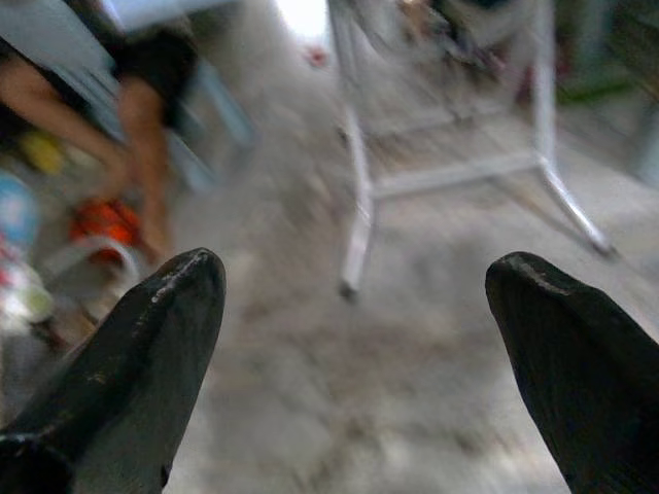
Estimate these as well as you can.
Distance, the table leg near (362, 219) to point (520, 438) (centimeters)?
approximately 52.1 cm
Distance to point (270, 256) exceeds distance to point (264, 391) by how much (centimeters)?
approximately 16.7 cm
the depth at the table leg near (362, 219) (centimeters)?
approximately 95.4 cm
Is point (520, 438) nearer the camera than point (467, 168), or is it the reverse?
point (520, 438)
